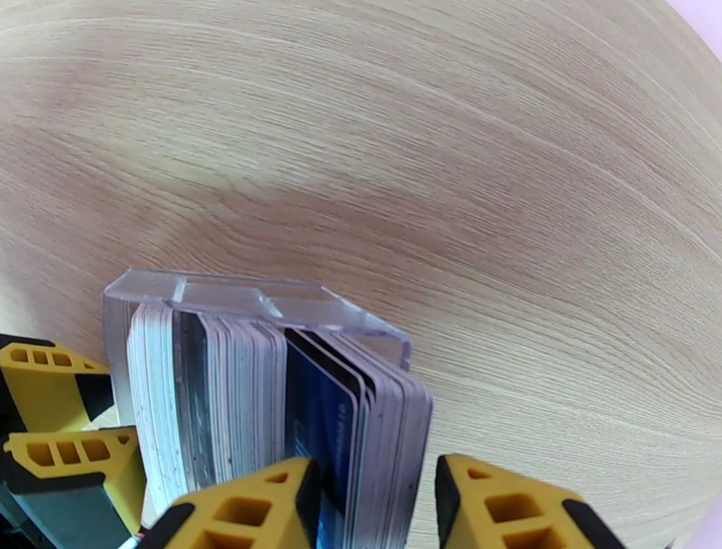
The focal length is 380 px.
**Between the credit cards seen at x=271, y=396 and pixel x=587, y=492, which is at greater depth?**
Of the two, the credit cards seen at x=271, y=396 and pixel x=587, y=492, the farther is pixel x=587, y=492.

**Taking depth into account, what's the distance between pixel x=257, y=261 and pixel x=473, y=214 (millimeters)?**
The segment joining pixel x=257, y=261 and pixel x=473, y=214 has a length of 92mm.

**What's the camera's distance to pixel x=284, y=169 (millimeters)?**
The image puts pixel x=284, y=169 at a depth of 146mm.

**Pixel x=257, y=261 is how far from the camera (millimeters)?**
Pixel x=257, y=261 has a depth from the camera of 149mm.

**Let me know the depth of pixel x=174, y=168. In millimeters, please.**
In camera coordinates, pixel x=174, y=168 has a depth of 140mm.

**What depth would a depth sensor at the camera report for pixel x=185, y=32 (millimeters)?**
Pixel x=185, y=32 appears at a camera distance of 131mm.

